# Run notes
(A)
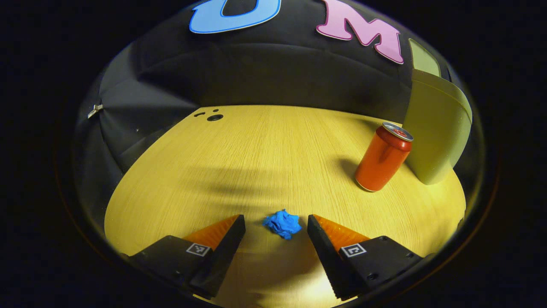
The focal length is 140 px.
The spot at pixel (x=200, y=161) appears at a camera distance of 22.6 cm.
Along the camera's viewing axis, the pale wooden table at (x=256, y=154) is 25.1 cm out.
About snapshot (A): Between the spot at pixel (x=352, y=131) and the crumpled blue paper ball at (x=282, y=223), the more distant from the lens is the spot at pixel (x=352, y=131).
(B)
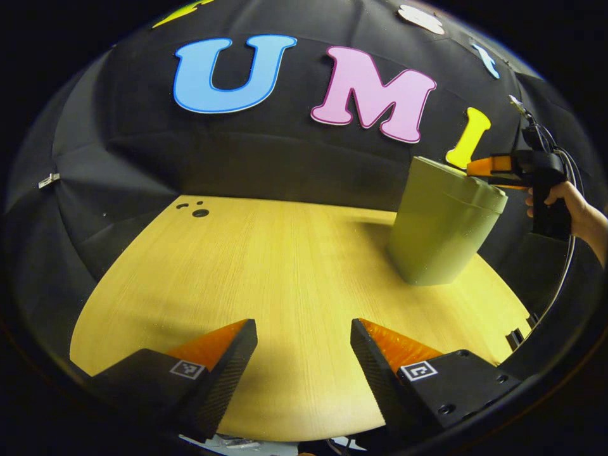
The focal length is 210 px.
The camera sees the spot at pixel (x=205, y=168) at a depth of 56.5 cm.
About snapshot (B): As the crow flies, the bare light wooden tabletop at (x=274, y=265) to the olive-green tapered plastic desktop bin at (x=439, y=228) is 35.0 cm.
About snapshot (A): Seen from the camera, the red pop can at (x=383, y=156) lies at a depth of 14.4 cm.
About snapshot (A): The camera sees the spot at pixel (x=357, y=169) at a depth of 20.6 cm.
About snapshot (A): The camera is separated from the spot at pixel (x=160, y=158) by 22.6 cm.
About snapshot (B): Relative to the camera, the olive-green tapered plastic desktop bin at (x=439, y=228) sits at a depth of 32.3 cm.
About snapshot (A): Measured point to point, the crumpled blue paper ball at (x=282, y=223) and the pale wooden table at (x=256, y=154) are 15.4 cm apart.
